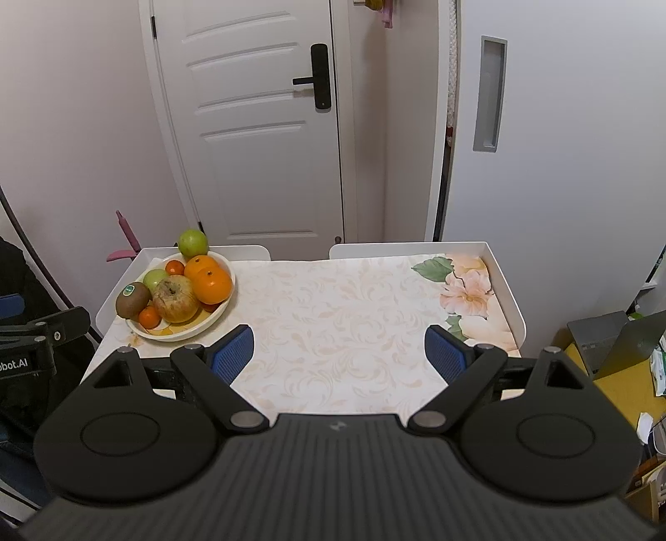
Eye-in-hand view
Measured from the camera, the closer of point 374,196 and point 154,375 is point 154,375.
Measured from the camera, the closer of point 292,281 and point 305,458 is point 305,458.
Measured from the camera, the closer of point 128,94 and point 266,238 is point 128,94.
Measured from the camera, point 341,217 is 147.3 centimetres away.
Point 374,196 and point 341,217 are 19.4 centimetres apart.
